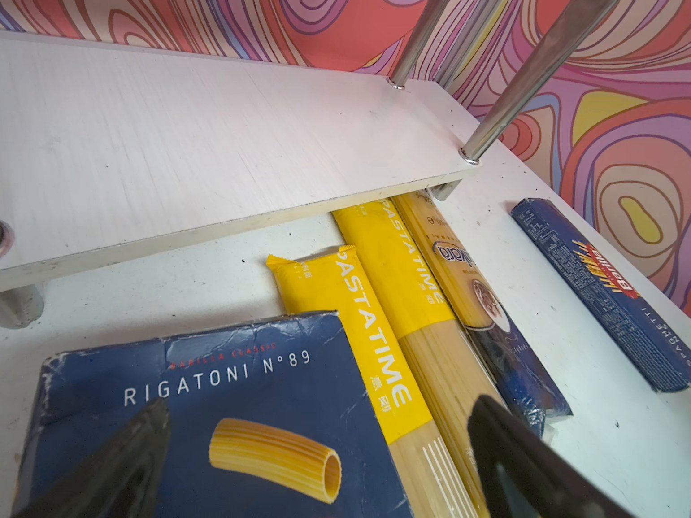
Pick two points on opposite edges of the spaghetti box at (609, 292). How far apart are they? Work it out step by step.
Actual size ≈ 6.1 cm
Endpoints: (590, 310), (625, 278)
Size in pixels = √((625 - 590)² + (310 - 278)²) = 47 px
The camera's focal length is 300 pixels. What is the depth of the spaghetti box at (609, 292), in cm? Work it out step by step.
Distance from the camera = focal length × actual size / size in pixels = 300 × 6.1 / 47 = 38.9 cm
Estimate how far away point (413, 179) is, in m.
0.317
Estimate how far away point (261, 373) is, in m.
0.152
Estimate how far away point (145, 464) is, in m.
0.085
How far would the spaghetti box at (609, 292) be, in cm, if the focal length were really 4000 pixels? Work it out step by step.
Distance from the camera = focal length × actual size / size in pixels = 4000 × 6.1 / 47 = 519.1 cm
